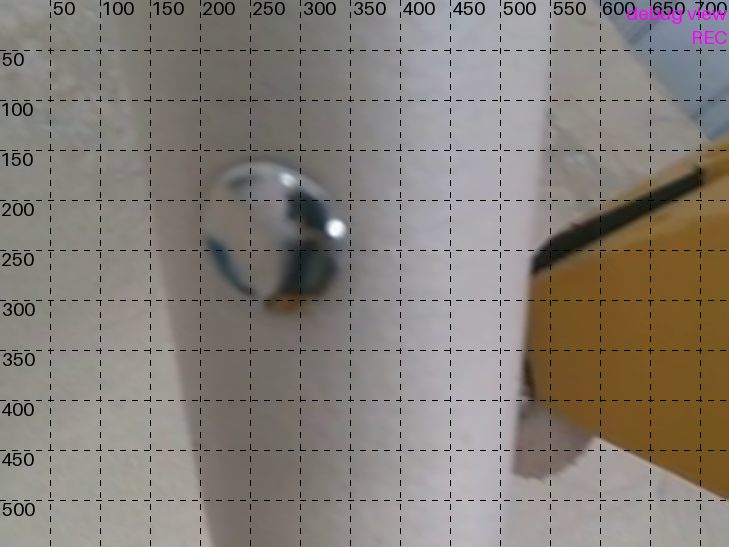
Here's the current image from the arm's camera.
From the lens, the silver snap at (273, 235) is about 45 millimetres away.
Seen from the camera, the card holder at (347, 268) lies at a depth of 45 millimetres.
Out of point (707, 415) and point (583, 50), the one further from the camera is point (583, 50).
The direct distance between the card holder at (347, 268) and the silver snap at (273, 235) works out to 4 millimetres.
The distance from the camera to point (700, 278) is 75 millimetres.
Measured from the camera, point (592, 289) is 85 millimetres away.
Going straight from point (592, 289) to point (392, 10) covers 49 millimetres.
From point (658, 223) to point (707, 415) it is 18 millimetres.
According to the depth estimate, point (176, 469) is 264 millimetres from the camera.
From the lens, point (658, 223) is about 83 millimetres away.
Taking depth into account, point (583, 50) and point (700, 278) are 522 millimetres apart.
